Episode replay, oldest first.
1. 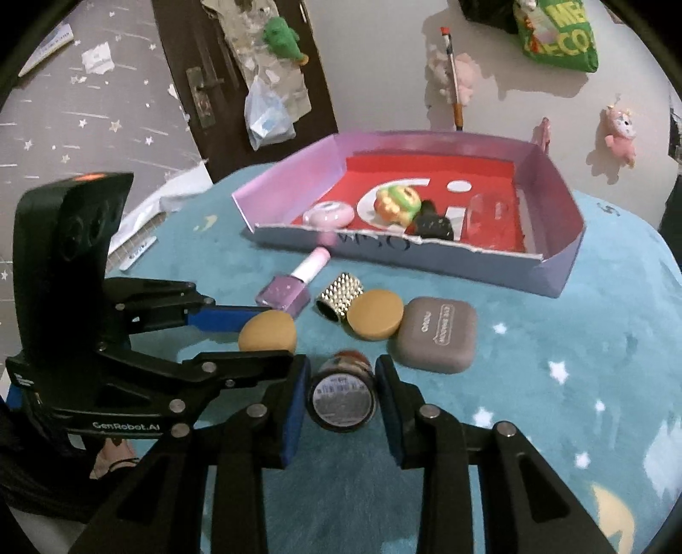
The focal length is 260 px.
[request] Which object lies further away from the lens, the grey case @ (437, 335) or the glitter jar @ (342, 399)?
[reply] the grey case
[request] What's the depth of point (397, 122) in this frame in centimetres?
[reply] approximately 107 cm
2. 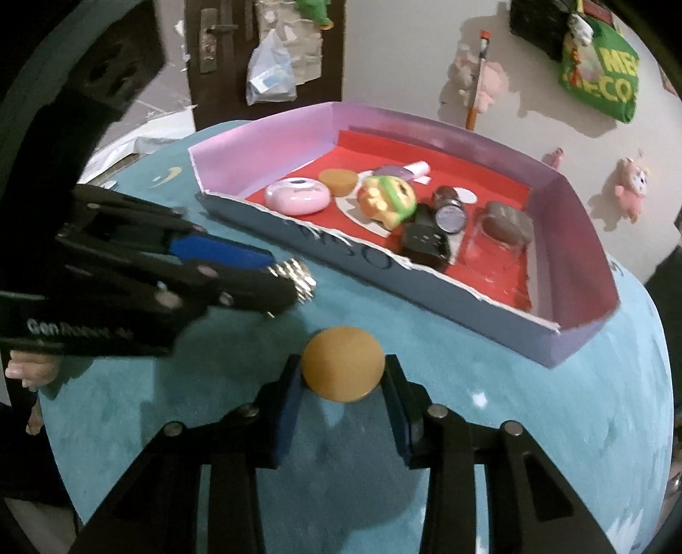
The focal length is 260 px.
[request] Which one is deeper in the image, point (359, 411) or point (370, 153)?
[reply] point (370, 153)
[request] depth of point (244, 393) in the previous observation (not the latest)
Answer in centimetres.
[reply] approximately 17 cm
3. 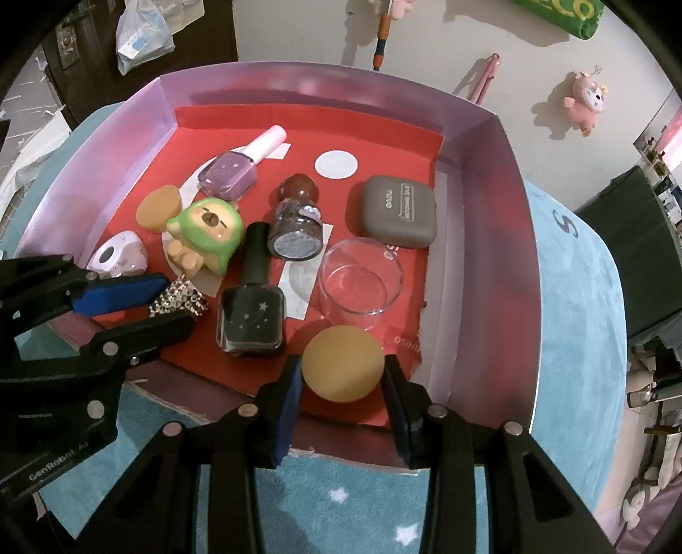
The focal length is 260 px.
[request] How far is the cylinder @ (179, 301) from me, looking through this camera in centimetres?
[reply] approximately 12 cm
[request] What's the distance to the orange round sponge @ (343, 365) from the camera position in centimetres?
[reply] approximately 11 cm
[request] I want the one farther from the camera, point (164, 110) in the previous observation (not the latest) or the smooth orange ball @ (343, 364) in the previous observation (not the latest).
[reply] point (164, 110) in the previous observation (not the latest)
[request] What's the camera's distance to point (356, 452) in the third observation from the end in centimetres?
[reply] approximately 12 cm
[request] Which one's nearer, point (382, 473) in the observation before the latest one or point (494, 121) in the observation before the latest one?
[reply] point (382, 473) in the observation before the latest one
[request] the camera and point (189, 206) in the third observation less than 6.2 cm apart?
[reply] nope
